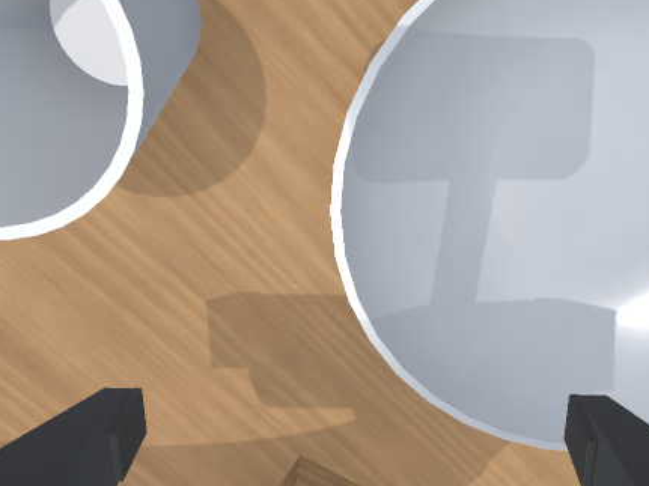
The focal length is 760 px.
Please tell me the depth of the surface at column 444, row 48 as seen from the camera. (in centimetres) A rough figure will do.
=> 23 cm.
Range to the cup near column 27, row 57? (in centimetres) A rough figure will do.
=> 23 cm.
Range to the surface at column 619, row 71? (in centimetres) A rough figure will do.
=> 24 cm.
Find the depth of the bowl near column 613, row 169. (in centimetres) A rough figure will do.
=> 25 cm.
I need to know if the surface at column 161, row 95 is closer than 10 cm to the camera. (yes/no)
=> No.
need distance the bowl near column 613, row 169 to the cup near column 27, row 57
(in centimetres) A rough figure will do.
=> 19 cm.
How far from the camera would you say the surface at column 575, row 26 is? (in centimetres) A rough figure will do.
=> 23 cm.
